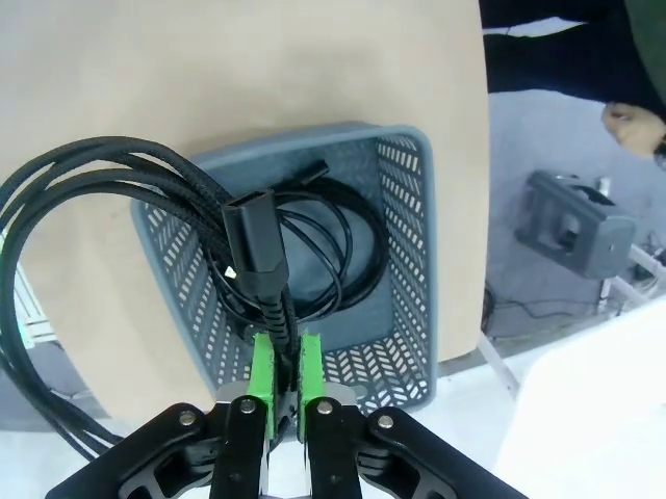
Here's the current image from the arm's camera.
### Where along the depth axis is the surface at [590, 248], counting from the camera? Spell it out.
one hundred fifteen centimetres

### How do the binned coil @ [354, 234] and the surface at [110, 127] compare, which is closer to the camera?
the surface at [110, 127]

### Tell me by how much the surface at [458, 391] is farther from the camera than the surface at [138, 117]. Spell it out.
one hundred thirty-nine centimetres

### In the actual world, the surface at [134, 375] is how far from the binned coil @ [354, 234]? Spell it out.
thirty-six centimetres

